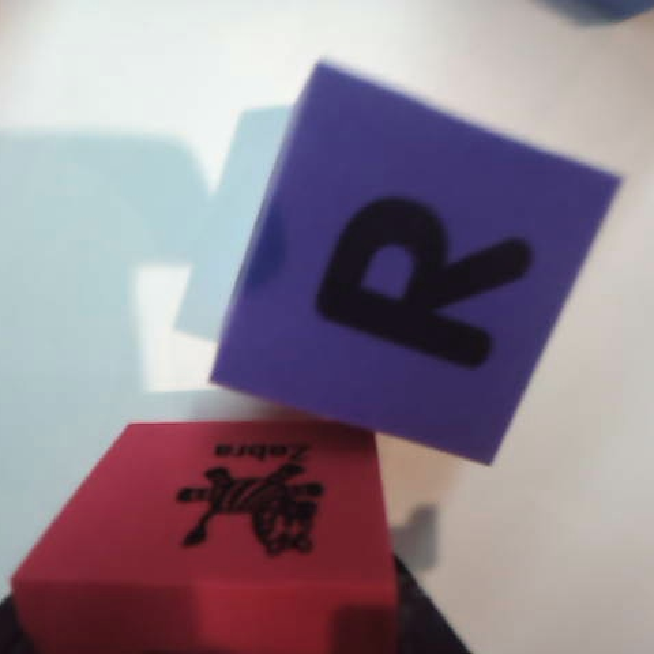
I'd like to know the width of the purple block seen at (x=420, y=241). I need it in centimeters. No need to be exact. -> 5 cm
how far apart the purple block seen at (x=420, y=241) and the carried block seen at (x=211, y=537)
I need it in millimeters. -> 54 mm
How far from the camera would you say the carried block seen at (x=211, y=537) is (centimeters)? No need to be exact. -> 9 cm
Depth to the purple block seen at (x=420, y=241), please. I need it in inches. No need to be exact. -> 4 in
